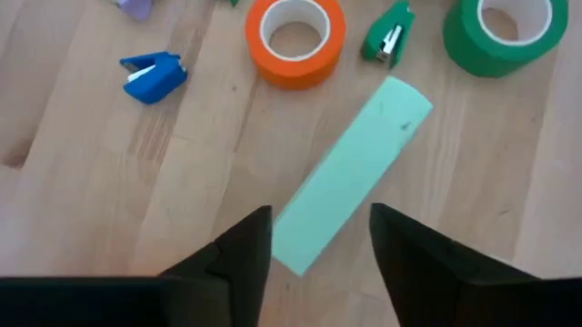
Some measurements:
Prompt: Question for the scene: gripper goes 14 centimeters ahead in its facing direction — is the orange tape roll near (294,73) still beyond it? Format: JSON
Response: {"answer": false}

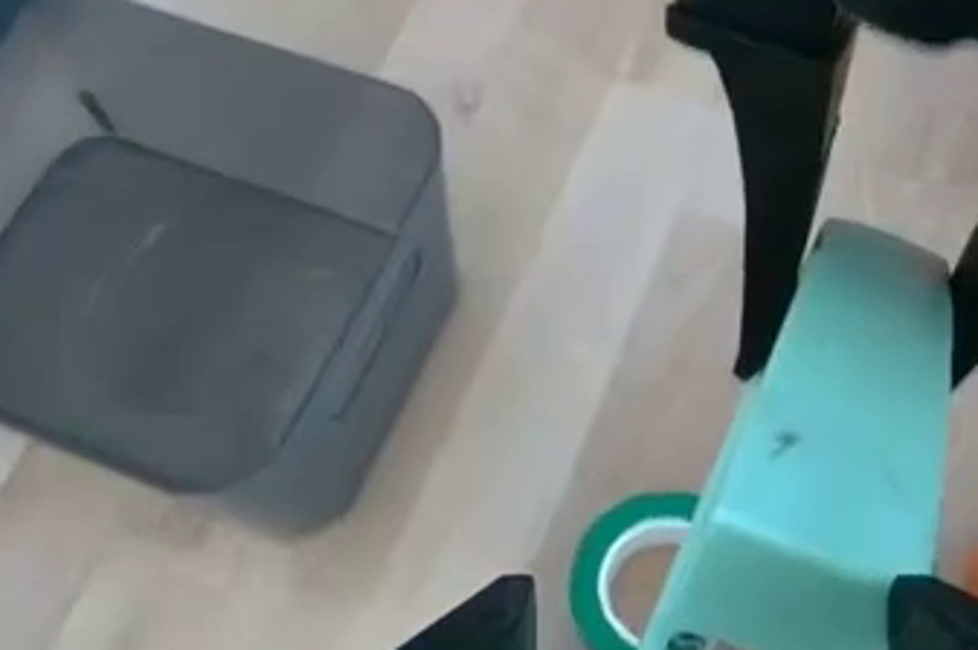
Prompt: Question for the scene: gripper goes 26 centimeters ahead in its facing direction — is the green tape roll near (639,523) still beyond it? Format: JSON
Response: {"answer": false}

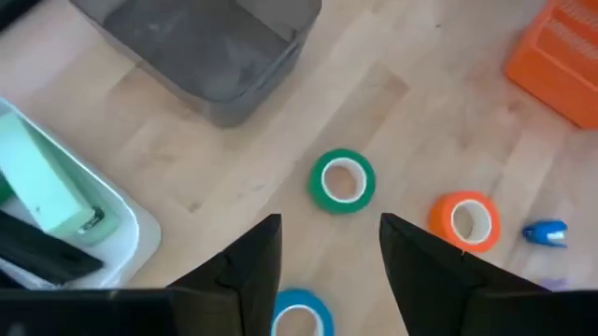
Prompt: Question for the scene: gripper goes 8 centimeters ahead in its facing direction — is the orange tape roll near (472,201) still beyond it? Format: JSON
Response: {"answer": true}

